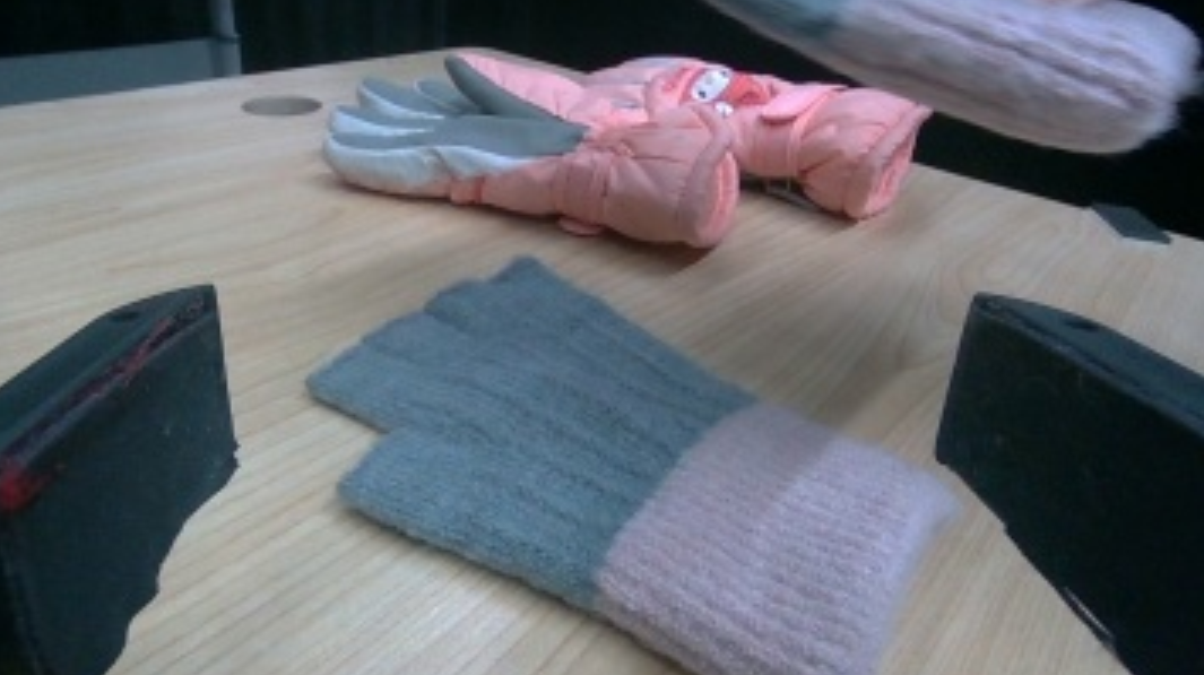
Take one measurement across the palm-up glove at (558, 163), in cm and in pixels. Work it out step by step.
Physical size ~ 18.8 cm
Edges: (326, 140), (738, 181)
Size in the image = sqrt((738 - 326)**2 + (181 - 140)**2) = 414 px
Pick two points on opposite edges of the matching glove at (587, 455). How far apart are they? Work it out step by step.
Physical size ~ 15.5 cm
Edges: (360, 345), (897, 605)
Size in the image = sqrt((897 - 360)**2 + (605 - 345)**2) = 597 px
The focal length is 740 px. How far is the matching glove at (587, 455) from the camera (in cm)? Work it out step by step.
Depth = focal length * physical size / size in the image = 740 * 15.5 / 597 = 19.2 cm
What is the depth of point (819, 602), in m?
0.14
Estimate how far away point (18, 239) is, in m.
0.29
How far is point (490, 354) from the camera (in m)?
0.22
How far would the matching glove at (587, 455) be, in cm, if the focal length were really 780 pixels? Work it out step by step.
Depth = focal length * physical size / size in the image = 780 * 15.5 / 597 = 20.3 cm
